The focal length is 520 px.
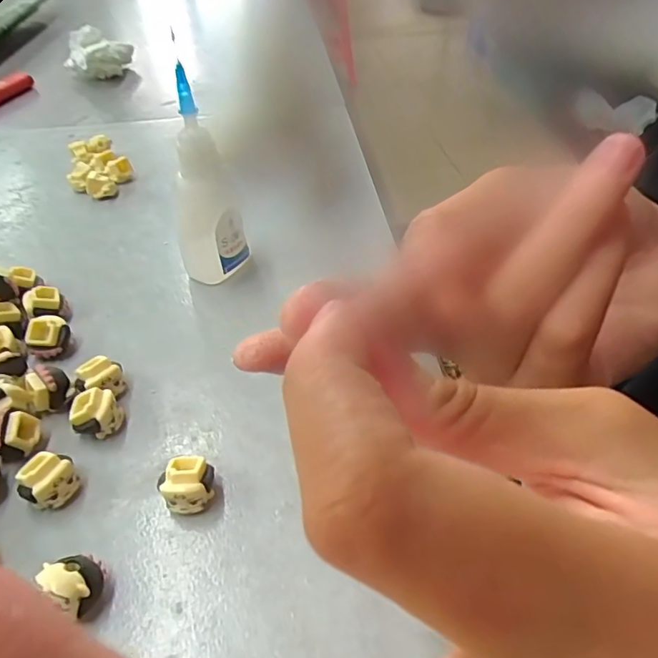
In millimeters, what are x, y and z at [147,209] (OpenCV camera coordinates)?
(-103, -68, 298)

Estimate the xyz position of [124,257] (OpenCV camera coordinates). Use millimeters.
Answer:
(-104, -36, 265)

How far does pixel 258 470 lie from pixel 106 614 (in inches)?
2.28

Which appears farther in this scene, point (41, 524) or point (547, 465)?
point (41, 524)

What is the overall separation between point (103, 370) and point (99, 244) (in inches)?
4.27

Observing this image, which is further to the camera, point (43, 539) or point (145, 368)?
point (145, 368)

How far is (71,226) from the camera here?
0.288m

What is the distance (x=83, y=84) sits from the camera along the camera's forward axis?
1.506 ft

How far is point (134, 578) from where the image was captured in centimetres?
15.1

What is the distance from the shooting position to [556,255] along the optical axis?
129mm

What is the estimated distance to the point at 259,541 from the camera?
6.20 inches

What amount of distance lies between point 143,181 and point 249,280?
4.78 inches

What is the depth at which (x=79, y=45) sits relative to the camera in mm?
454

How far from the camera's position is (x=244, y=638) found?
0.139 metres

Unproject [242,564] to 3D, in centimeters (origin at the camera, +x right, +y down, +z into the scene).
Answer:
(-2.5, 6.9, 15.3)

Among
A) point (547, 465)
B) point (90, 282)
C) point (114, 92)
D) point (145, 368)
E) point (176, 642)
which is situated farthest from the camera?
point (114, 92)

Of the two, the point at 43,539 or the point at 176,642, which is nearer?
the point at 176,642

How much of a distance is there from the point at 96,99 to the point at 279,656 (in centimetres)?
43.8

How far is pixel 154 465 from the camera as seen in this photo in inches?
6.95

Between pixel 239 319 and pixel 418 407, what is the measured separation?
15.0 cm

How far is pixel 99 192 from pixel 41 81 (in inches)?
9.64

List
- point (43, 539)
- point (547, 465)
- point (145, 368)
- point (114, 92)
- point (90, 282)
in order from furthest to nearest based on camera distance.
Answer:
point (114, 92), point (90, 282), point (145, 368), point (43, 539), point (547, 465)

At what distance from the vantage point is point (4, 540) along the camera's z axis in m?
0.159
